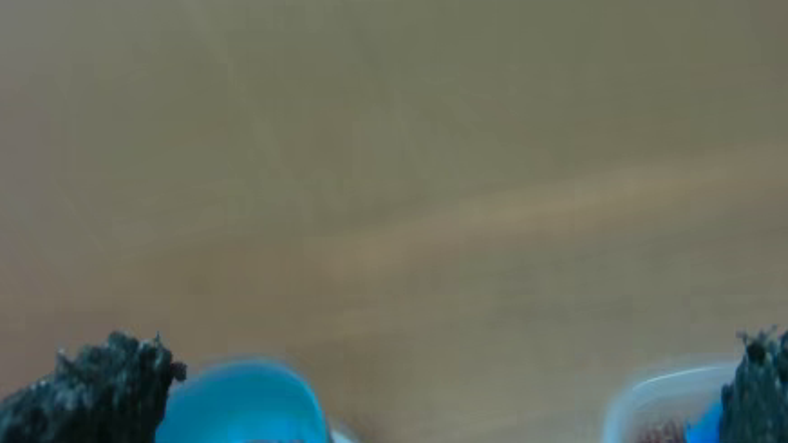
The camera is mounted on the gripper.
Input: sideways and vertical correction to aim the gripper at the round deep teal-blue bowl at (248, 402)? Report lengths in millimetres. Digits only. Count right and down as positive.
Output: [-144, 254]
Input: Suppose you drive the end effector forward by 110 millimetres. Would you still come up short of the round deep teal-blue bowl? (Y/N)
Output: Y
